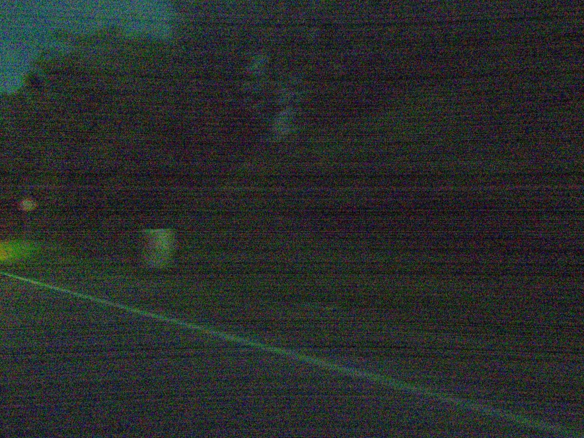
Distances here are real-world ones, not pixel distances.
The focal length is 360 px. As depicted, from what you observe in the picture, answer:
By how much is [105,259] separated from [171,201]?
3.97m

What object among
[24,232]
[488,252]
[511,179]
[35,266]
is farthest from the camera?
[24,232]

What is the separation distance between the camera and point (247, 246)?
11.6m

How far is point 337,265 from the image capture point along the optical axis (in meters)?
8.04

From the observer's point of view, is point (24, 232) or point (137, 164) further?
point (24, 232)

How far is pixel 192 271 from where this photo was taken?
447 inches

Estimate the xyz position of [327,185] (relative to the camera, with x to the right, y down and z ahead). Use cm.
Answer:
(89, -81, 905)

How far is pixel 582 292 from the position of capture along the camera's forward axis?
18.2ft

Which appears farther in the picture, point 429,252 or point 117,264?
point 117,264

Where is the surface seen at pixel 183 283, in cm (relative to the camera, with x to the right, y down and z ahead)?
(-298, 170, 992)

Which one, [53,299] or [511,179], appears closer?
[511,179]

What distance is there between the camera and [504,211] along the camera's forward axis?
19.2 ft

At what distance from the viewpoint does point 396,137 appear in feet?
23.6

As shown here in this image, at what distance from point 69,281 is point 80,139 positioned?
951 cm

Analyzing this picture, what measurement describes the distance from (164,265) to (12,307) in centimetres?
553

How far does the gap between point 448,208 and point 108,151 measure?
12.4 metres

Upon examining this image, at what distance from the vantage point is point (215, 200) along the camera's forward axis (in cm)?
1554

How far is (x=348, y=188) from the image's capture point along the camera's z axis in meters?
7.89

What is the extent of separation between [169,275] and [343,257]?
19.9 ft

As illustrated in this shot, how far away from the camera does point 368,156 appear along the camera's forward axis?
8321 mm

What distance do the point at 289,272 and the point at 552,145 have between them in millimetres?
5607

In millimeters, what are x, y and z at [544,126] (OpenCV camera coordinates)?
(4853, -1702, 6747)

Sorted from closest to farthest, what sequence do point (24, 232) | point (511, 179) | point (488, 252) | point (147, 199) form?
point (511, 179) → point (488, 252) → point (147, 199) → point (24, 232)
